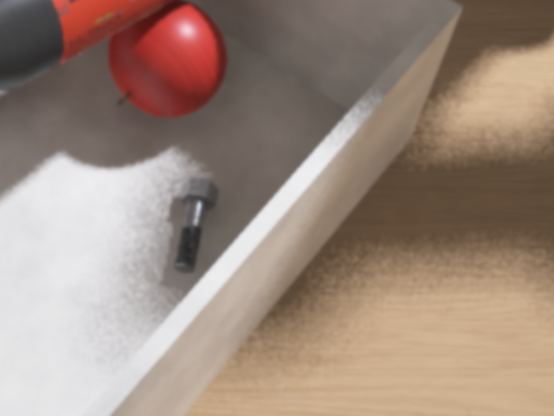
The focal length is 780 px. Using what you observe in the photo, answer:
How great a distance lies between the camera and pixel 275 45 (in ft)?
1.624

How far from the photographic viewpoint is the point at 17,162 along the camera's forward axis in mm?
464

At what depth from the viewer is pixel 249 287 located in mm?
358

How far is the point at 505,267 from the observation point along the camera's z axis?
18.09 inches

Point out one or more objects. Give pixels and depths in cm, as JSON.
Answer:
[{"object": "bottle", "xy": [19, 16], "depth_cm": 33.5}]

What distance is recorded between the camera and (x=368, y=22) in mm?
426

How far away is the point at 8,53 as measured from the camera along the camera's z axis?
33.7cm

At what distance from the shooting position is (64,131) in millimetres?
477
